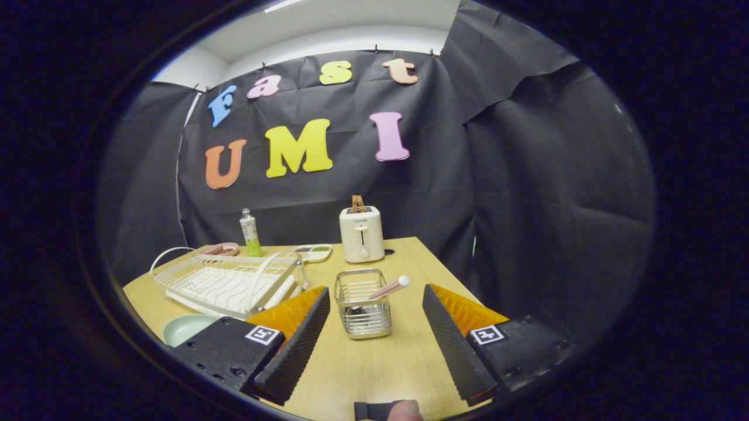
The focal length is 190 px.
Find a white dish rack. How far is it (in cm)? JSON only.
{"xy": [228, 283], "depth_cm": 31.6}
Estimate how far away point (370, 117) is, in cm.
73.8
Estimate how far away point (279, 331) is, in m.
0.067
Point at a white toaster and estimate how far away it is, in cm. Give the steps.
Location: (361, 234)
Endpoints: (341, 236), (381, 231)
Size in pixels = √((381 − 341)² + (236 − 231)²) = 40 px
True size ≈ 11.4 cm
Distance = focal length × true size ÷ size in pixels = 190 × 11.4 ÷ 40 = 54.1 cm
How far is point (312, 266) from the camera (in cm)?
51.1
